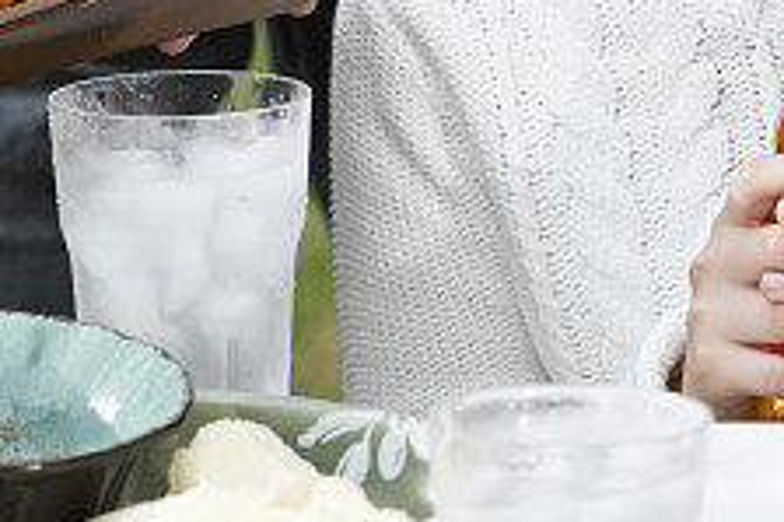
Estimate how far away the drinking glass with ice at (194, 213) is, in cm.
294.1
